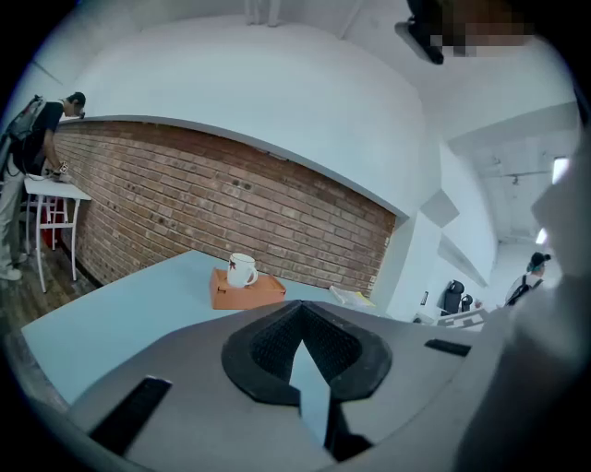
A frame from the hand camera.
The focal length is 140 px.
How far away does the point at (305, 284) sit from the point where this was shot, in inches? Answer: 32.3 inches
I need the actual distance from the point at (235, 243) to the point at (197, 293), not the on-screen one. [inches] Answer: 15.5 inches
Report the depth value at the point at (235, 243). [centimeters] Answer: 73.2 centimeters
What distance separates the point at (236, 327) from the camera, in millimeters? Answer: 66 millimeters
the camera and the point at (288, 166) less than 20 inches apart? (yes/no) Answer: no
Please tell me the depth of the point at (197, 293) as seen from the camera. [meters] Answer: 0.363 meters
